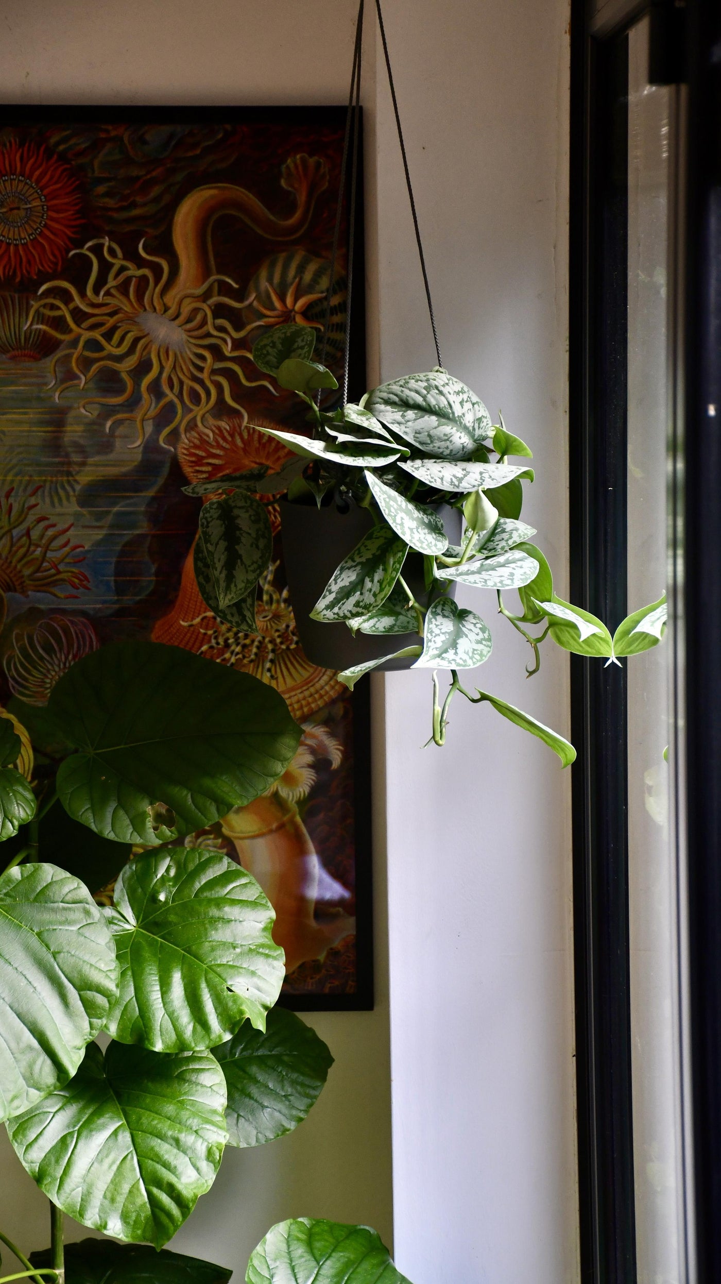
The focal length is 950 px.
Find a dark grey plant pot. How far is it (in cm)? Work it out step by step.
Pixel: (317, 568)
Edges: (314, 505), (364, 661)
Apparent size = √((364 - 314)² + (661 - 505)²) = 164 px
True size ≈ 13.4 cm
Depth = focal length × true size / apparent size = 950 × 13.4 / 164 = 77.6 cm
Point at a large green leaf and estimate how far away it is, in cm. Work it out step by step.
Pixel: (166, 740)
Edges: (68, 740), (299, 737)
Apparent size = √((299 - 68)² + (740 - 737)²) = 231 px
True size ≈ 22.3 cm
Depth = focal length × true size / apparent size = 950 × 22.3 / 231 = 91.7 cm
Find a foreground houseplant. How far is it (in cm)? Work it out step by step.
Pixel: (406, 525)
Edges: (259, 429), (617, 660)
Apparent size = √((617 - 259)² + (660 - 429)²) = 426 px
True size ≈ 32.5 cm
Depth = focal length × true size / apparent size = 950 × 32.5 / 426 = 72.5 cm
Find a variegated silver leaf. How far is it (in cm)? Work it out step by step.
Pixel: (461, 474)
Edges: (399, 465), (524, 471)
Apparent size = √((524 - 399)² + (471 - 465)²) = 125 px
True size ≈ 9.0 cm
Depth = focal length × true size / apparent size = 950 × 9.0 / 125 = 68.4 cm
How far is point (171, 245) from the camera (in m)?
1.19
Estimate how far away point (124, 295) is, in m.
1.19
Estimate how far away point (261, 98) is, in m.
1.20
